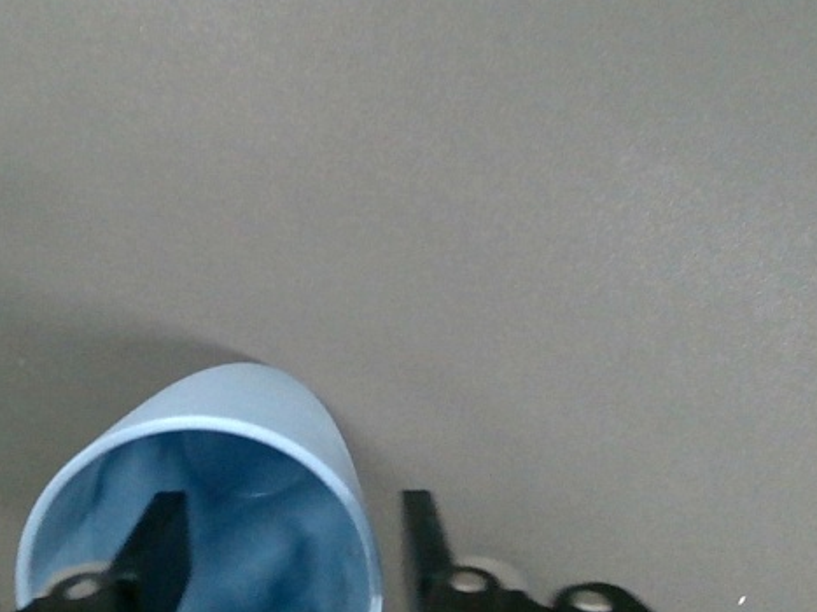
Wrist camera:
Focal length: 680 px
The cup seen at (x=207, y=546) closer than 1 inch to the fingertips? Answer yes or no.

no

